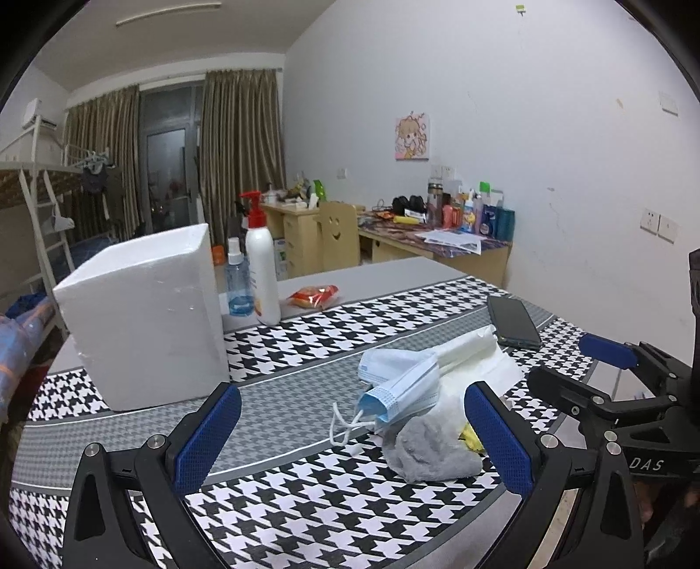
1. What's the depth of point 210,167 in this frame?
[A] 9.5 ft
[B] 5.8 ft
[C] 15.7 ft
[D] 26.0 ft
A
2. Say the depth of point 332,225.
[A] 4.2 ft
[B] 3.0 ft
A
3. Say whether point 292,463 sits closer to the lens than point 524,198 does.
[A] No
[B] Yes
B
